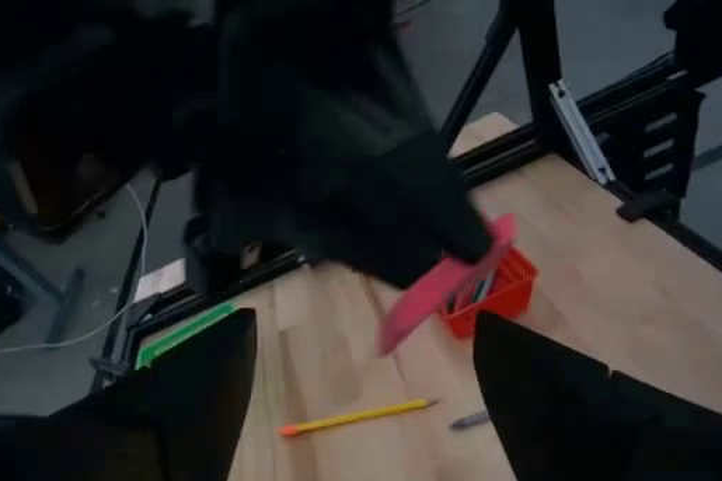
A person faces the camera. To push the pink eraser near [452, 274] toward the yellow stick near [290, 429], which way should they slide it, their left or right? right
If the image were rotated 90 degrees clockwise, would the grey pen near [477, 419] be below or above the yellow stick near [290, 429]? below
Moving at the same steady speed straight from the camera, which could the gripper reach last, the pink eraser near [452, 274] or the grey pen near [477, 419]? the grey pen
